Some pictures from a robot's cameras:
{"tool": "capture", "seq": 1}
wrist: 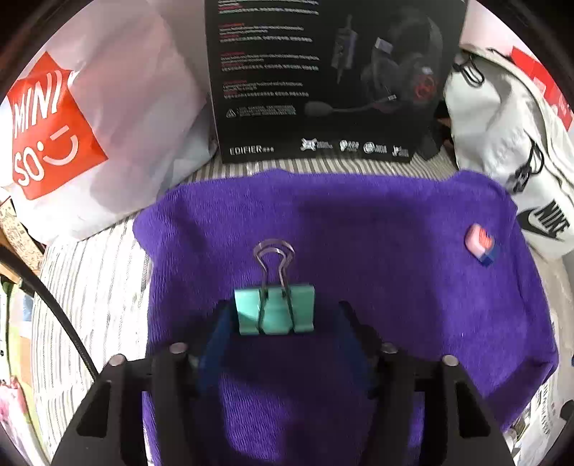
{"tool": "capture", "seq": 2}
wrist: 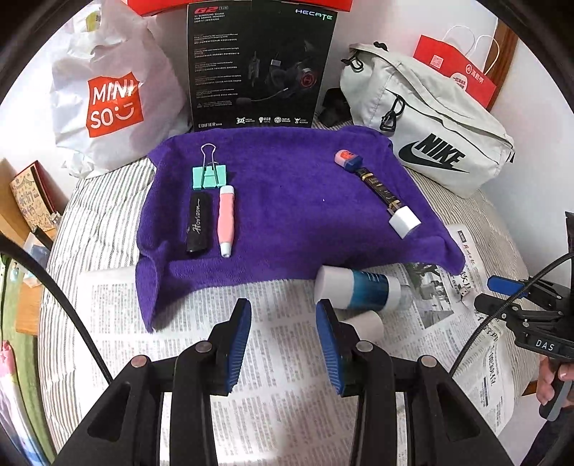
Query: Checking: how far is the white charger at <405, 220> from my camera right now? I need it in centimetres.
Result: approx. 22.9 cm
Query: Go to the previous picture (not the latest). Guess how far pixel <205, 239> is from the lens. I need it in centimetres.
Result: approx. 13.1 cm
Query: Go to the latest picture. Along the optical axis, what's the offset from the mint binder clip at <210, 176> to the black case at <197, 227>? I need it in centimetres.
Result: approx. -3.7 cm
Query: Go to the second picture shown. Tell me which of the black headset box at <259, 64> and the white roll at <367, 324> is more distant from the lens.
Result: the black headset box
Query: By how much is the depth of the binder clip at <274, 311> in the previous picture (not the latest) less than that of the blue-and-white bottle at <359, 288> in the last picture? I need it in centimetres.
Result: 6.2 cm
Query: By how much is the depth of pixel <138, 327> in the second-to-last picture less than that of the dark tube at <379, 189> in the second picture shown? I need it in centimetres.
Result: 15.4 cm
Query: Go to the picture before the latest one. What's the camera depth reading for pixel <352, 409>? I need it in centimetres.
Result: approx. 9.6 cm
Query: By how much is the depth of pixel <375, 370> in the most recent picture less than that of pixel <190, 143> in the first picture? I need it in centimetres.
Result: 9.8 cm
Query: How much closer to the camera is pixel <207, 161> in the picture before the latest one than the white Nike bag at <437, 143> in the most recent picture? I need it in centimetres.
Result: 7.8 cm
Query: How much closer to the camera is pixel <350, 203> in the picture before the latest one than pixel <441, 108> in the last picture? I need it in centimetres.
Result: 10.3 cm
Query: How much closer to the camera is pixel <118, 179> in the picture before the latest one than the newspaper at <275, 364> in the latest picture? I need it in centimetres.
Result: 5.6 cm
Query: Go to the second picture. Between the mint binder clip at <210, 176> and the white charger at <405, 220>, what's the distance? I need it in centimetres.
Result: approx. 23.7 cm
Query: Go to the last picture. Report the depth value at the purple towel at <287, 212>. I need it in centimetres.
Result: approx. 24.3 cm
